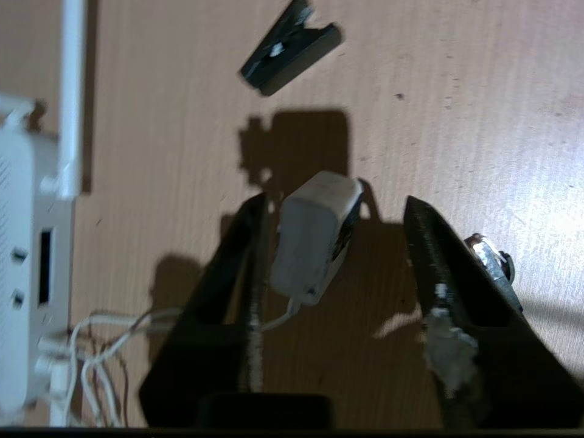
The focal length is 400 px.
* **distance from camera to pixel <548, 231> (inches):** 8
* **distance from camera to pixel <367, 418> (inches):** 10
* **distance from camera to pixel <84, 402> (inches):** 13
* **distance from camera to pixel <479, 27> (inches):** 8
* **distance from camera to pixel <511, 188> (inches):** 8
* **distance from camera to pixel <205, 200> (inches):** 11
